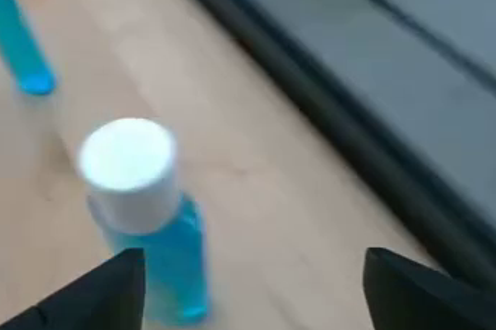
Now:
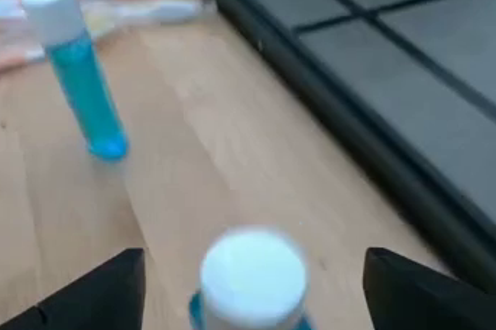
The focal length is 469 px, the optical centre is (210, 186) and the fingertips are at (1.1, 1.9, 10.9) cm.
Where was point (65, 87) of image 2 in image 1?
out of view
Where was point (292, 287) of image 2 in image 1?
[159, 158]
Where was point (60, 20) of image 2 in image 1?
out of view
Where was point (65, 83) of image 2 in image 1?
out of view
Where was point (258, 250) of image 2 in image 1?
[132, 132]
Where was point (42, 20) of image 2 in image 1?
out of view
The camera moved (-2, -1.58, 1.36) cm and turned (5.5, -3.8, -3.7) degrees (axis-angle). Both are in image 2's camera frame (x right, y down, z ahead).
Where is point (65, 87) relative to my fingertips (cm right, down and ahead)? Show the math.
Match in image 1: out of view, so can't triangulate
Depth ~ 22.4 cm
Right of the camera = (x - centre x) * depth / focal length = (65 - 210) * 22.4 / 469 = -6.9 cm
Down from the camera = (y - centre y) * depth / focal length = (87 - 186) * 22.4 / 469 = -4.7 cm
Offset = (right, down, depth) - fingertips = (-6.9, -4.7, 22.4) - (1.1, 1.9, 10.9) = (-8.0, -6.6, 11.5) cm
Between the fingers? no
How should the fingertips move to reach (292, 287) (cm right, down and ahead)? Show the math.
Match in image 1: (159, 158)
Lens distortion: small
With the camera's turn undone = (159, 158) rotated by (-5.5, 3.8, 3.7) degrees = (191, 201)
Parallax in x = 191 - 292 = -101 px
Pixels from centre = 191 - 210 = -19 px
Depth = (focal length * move right - pixels from centre * move ahead) / parallax = (469 * (-2) - (-19) * 1.36) / (-101) = (-938 - (-25.84)) / (-101) = -912.16 / (-101) = 9.0 cm
Right of the camera = (x - centre x) * depth / focal length = (292 - 210) * 9.0 / 469 = 1.6 cm
Down from the camera = (y - centre y) * depth / focal length = (287 - 186) * 9.0 / 469 = 1.9 cm
Offset = (right, down, depth) - fingertips = (1.6, 1.9, 9.0) - (1.1, 1.9, 10.9) = (0.5, 0.0, -1.9) cm
Between the fingers? yes
